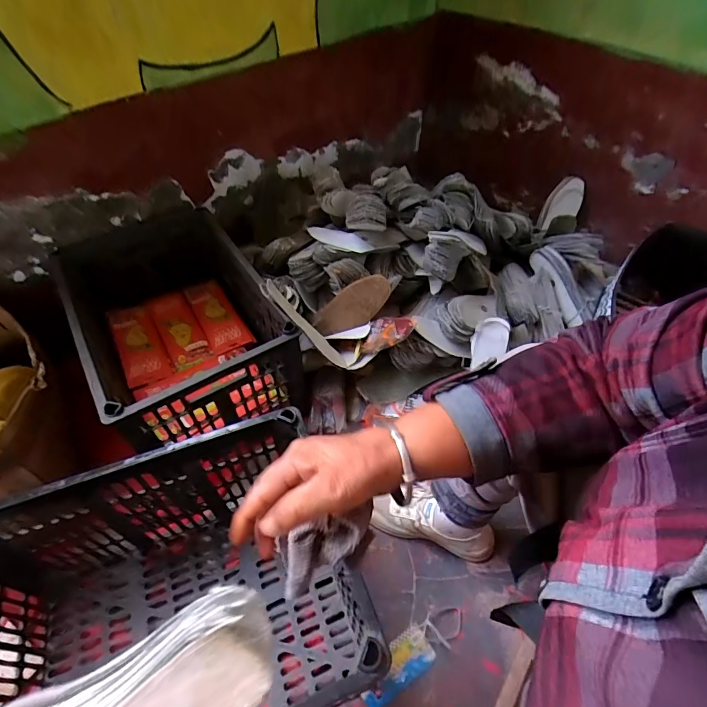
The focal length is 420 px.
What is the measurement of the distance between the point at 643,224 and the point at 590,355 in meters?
1.083

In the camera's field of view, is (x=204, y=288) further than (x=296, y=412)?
Yes

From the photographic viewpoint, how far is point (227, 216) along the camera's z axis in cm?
115.4

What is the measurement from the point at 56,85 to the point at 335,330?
27.04 inches

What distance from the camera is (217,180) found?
3.613 feet

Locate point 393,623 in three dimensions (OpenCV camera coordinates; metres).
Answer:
(0.067, 0.447, 0.688)

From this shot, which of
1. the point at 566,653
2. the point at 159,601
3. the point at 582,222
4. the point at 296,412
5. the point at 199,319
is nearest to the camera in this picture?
the point at 566,653

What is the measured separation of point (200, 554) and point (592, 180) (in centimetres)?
128.4

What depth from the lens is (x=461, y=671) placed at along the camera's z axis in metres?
0.635

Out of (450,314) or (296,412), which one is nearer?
(296,412)

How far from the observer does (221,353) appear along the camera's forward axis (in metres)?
0.973

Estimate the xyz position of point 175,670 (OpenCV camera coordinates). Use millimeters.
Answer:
(-96, 170, 223)

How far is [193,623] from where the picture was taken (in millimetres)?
234

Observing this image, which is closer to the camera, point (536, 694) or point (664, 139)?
point (536, 694)

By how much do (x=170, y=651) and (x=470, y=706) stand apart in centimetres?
59.0

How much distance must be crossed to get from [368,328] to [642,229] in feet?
2.898

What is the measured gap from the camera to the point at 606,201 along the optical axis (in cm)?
112.6

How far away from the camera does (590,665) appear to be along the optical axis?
20.4 cm

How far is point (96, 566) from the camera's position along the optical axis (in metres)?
0.722

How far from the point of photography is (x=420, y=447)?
0.310 m

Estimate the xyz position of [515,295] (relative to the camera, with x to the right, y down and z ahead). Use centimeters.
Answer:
(33.2, -11.8, 85.0)

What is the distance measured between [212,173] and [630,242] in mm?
1166

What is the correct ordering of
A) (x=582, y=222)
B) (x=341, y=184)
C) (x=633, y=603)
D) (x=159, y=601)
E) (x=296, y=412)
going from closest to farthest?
(x=633, y=603)
(x=296, y=412)
(x=159, y=601)
(x=341, y=184)
(x=582, y=222)
